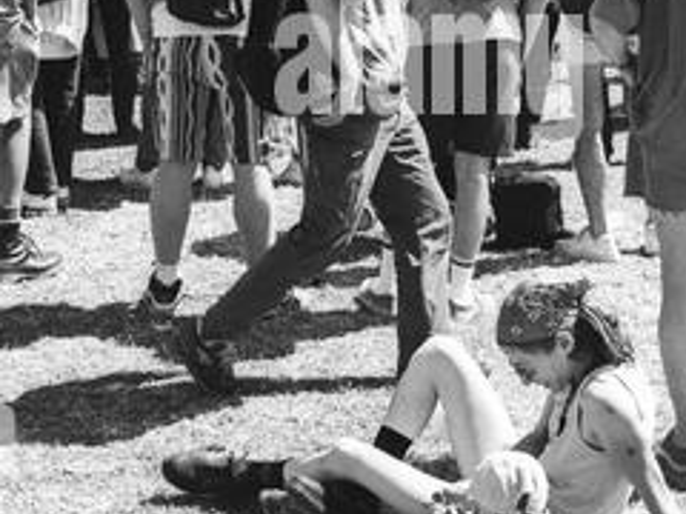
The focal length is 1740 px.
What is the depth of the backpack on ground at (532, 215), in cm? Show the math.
Edges: (515, 168), (515, 251)
True span ≈ 29.5 cm
Span in pixels = 251 − 168 = 83 px
Depth = focal length × true span ÷ span in pixels = 1740 × 29.5 ÷ 83 = 618.4 cm
